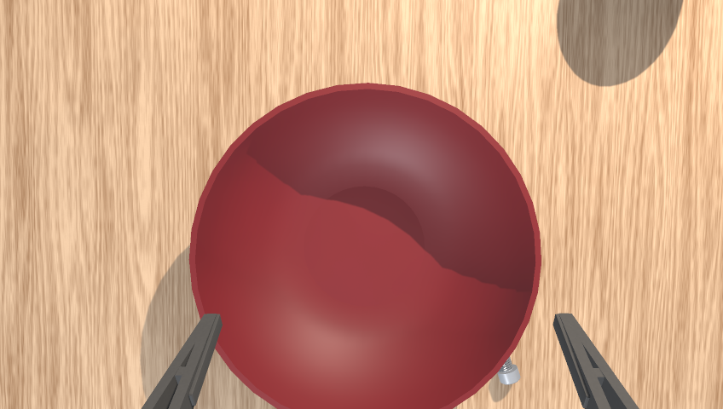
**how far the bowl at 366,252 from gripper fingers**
16.6cm

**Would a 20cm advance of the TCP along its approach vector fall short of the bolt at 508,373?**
No

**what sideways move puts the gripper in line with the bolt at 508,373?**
Right 7.7cm

